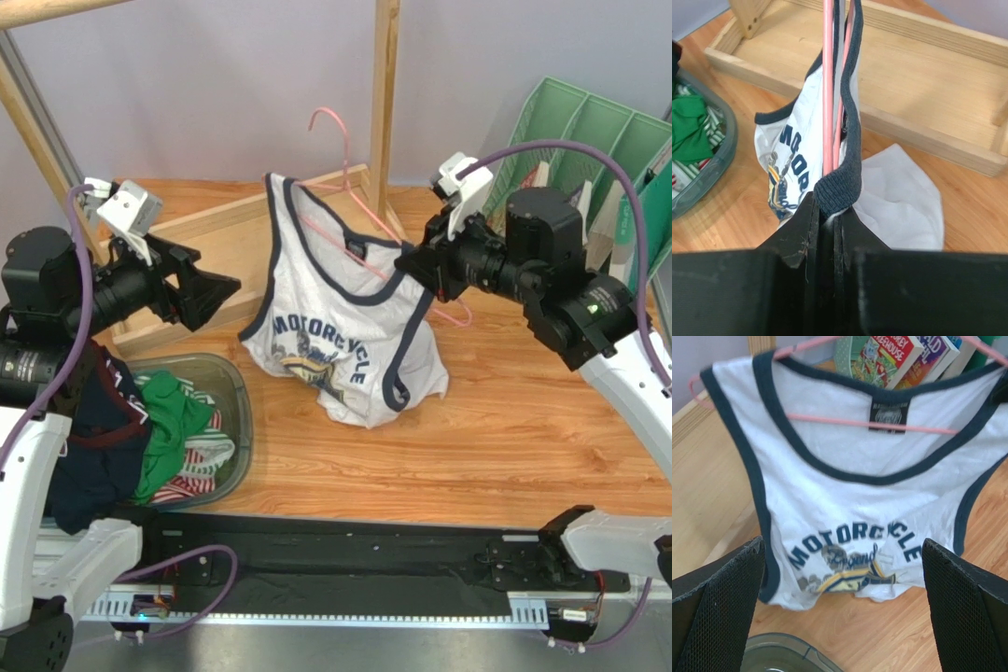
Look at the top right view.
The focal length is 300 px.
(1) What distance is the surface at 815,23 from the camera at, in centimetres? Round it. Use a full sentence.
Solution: The z-distance from the camera to the surface at 815,23 is 64 centimetres.
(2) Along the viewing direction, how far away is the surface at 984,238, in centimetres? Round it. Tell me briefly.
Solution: The depth of the surface at 984,238 is 46 centimetres.
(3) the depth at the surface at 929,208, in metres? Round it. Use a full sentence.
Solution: The z-distance from the camera to the surface at 929,208 is 0.47 metres.
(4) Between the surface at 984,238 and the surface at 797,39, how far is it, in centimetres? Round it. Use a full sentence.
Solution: The segment joining the surface at 797,39 and the surface at 984,238 has a length of 51 centimetres.
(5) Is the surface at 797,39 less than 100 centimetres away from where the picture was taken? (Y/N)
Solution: Y.
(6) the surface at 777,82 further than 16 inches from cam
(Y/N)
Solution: Y.
